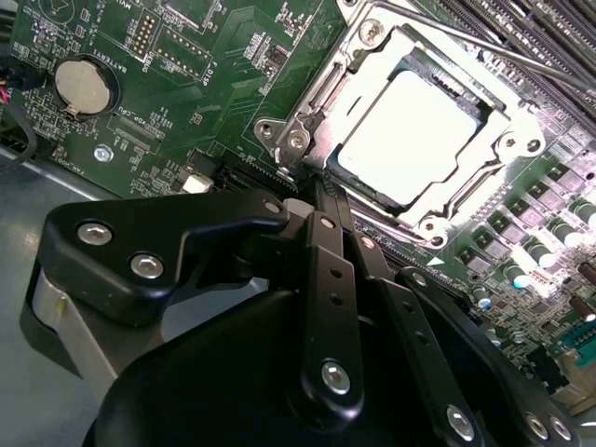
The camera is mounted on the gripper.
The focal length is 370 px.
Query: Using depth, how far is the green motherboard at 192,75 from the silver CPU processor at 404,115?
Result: Somewhere around 8.2 cm.
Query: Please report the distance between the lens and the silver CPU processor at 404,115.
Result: 13.8 cm, roughly.
